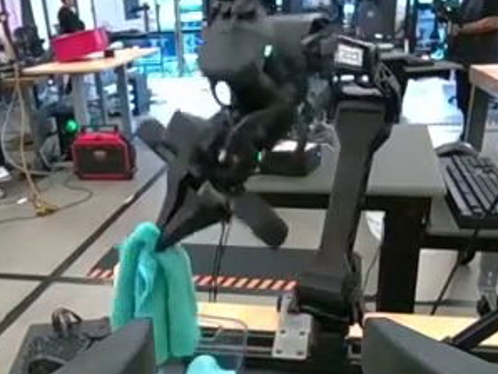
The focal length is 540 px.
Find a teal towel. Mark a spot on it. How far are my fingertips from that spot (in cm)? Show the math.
Where the fingertips would meet: at (260, 352), depth ≈ 11.0 cm
Teal towel: at (157, 293), depth ≈ 54.6 cm
Ahead = object depth − fingertip depth = 54.6 − 11.0 = 43.6 cm
Right of the fingertips ≈ -6.3 cm
Down from the fingertips ≈ 1.6 cm
Straight-line distance = √(ahead² + right² + down²) = √(43.6² + (-6.3)² + 1.6²) = 44.1 cm
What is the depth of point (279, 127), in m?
0.51
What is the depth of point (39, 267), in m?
3.40
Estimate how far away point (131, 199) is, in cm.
451.0
